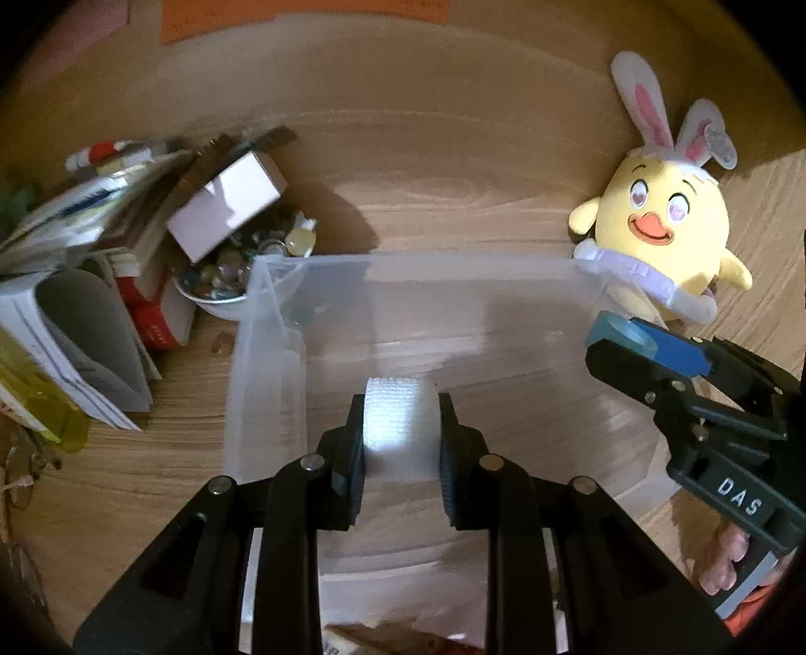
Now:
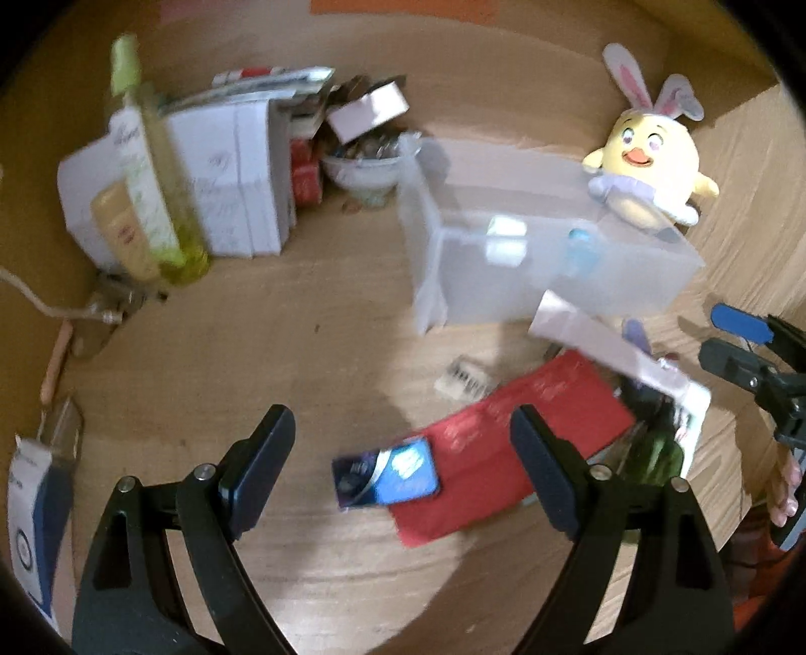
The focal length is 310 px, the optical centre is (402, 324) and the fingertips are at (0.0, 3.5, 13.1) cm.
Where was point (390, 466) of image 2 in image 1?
out of view
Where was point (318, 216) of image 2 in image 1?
[187, 359]
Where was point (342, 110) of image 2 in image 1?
[186, 210]
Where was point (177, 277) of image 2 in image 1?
[62, 446]
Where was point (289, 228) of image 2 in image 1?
[150, 388]
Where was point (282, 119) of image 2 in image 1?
[94, 262]
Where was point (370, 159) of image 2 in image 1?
[225, 291]
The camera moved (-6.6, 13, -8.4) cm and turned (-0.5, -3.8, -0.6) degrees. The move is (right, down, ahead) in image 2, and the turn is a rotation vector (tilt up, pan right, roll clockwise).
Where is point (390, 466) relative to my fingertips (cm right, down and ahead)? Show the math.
In image 1: out of view, so can't triangulate
Depth by eye ≈ 13.1 cm
Right of the camera ≈ -0.6 cm
Down from the camera ≈ 6.5 cm
From the fingertips = (right, down, depth) - fingertips = (-0.6, 6.5, 13.1) - (0.0, 3.5, 13.1) = (-0.6, 3.0, 0.0) cm
Between the fingers? no
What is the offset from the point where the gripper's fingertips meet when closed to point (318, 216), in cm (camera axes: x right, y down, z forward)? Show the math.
In image 1: (187, 359)
Lens distortion: too large to triangulate
Depth by eye ≈ 28.5 cm
Right of the camera ≈ -8.3 cm
Down from the camera ≈ -10.7 cm
From the fingertips = (right, down, depth) - fingertips = (-8.3, -10.7, 28.5) - (0.0, 3.5, 13.1) = (-8.3, -14.2, 15.4) cm
Between the fingers? no
